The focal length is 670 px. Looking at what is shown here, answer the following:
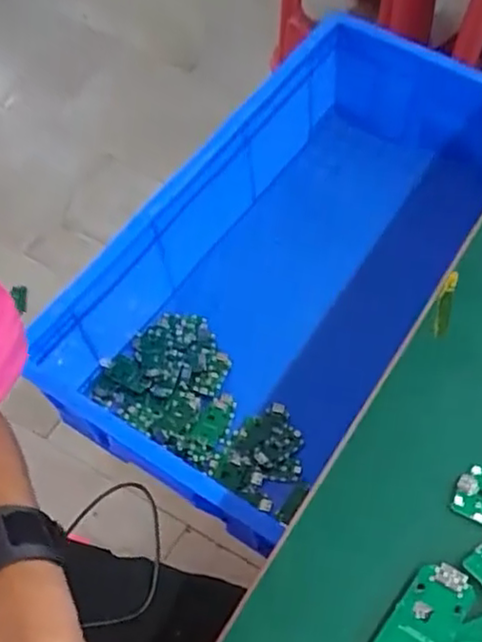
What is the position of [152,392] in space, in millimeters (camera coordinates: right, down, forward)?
(-106, 92, 821)

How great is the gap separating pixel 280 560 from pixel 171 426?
0.468m

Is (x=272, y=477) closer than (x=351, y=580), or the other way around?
(x=351, y=580)

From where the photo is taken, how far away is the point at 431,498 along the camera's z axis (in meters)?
0.350

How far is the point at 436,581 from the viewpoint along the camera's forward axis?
311 millimetres

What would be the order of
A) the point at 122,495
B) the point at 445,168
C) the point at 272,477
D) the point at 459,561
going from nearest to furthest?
the point at 459,561 < the point at 272,477 < the point at 122,495 < the point at 445,168

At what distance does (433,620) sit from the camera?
30.0 centimetres

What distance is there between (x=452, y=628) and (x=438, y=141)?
2.948 ft

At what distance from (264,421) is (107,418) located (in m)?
0.207

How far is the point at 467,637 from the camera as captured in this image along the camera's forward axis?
292mm

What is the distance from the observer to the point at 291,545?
0.342 m

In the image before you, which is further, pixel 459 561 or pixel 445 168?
pixel 445 168

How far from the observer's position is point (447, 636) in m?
0.293

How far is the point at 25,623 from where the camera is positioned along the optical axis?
0.259 metres

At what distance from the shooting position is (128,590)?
53.0 cm

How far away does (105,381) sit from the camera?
2.731ft

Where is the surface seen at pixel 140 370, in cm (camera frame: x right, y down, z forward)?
(-12.2, 6.6, 83.7)

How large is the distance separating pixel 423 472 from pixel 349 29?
74.3cm

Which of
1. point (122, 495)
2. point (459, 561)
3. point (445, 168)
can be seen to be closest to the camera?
point (459, 561)

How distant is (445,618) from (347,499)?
0.084 meters

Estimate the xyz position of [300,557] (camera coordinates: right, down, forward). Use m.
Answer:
(0.032, 0.126, 0.336)

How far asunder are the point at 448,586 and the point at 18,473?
0.231 meters
